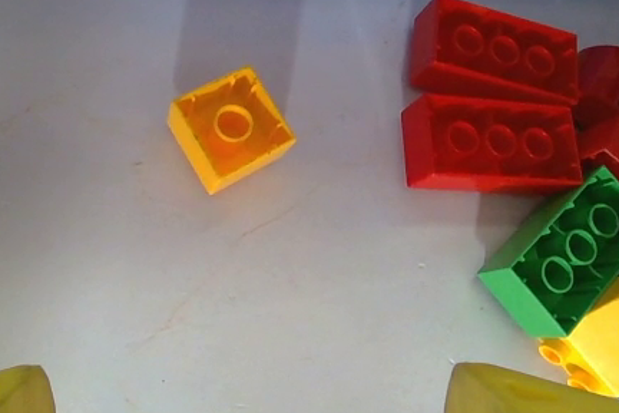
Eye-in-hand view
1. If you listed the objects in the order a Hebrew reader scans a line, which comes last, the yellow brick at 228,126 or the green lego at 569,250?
the yellow brick
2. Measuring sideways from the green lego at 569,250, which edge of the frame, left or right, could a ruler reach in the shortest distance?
right
